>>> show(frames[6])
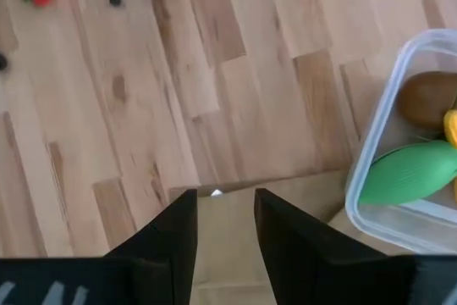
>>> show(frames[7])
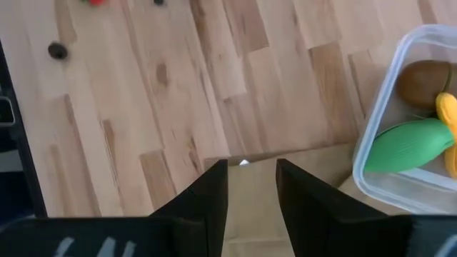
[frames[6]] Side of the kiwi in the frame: right.
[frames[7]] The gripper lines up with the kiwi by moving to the right.
